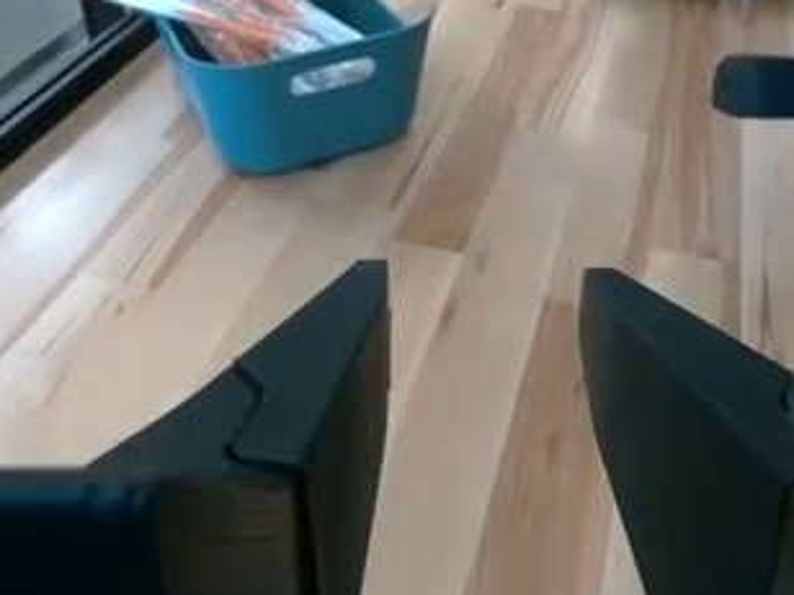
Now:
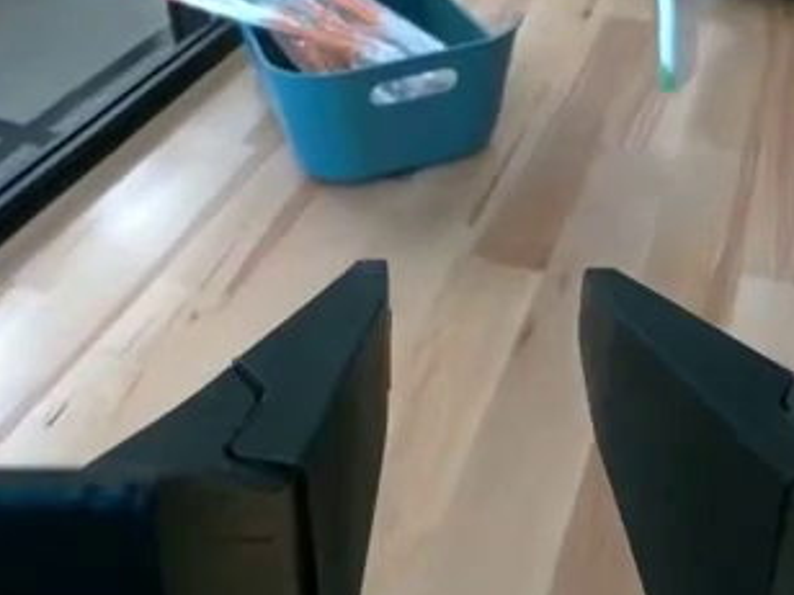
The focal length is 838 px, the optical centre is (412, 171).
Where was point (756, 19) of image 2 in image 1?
[660, 7]
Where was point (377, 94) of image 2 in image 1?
[297, 84]
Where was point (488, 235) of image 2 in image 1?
[409, 219]
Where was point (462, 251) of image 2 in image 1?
[384, 235]
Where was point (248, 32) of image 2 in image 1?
[165, 24]
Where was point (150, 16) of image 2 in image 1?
[62, 13]
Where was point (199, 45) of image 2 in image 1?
[113, 40]
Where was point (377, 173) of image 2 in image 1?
[298, 163]
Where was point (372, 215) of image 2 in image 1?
[294, 203]
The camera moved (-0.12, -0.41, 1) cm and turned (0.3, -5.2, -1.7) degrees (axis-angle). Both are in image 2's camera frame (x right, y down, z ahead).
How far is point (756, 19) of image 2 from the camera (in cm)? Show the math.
Same point in image 1: (660, 7)
Lens distortion: small
Without the rotation = (660, 7) rotated by (-0.3, 5.2, 1.7) degrees = (750, 15)
Parallax in x = 750 − 756 = -6 px, too small to triangulate
Depth by eye ≈ 62.3 cm
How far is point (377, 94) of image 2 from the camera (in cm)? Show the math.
Same point in image 1: (297, 84)
Lens distortion: small
Without the rotation = (297, 84) rotated by (-0.3, 5.2, 1.7) degrees = (376, 87)
Parallax in y = 87 − 94 = -7 px, too small to triangulate
Depth by eye ≈ 43.4 cm
